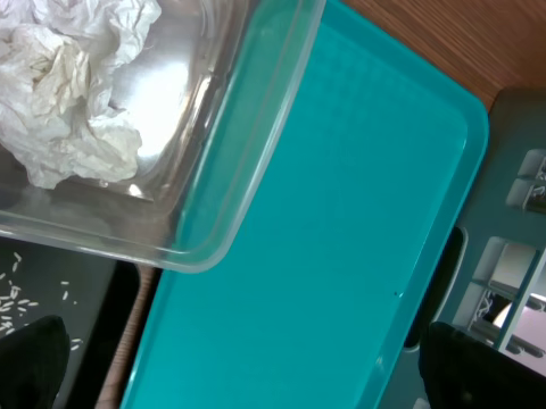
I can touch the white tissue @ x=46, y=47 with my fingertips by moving 3.8 in left, 2.5 in up and 4.9 in forward.
